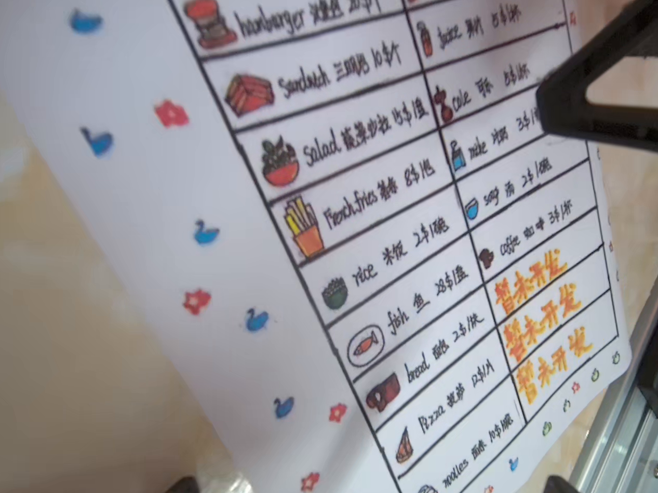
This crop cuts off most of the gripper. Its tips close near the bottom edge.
### Which way is the paper at (349, 229) from the fingertips, left or right, and how far, in centimeters?
0.7 cm left.

### Vertical offset of the paper at (349, 229) w.r.t. gripper axis, gripper frame. Report lengths in centimeters.
5.5 cm up.

### How far does the TCP still need to travel forward to reach the level of the paper at (349, 229), in centimeters?
4.8 cm.

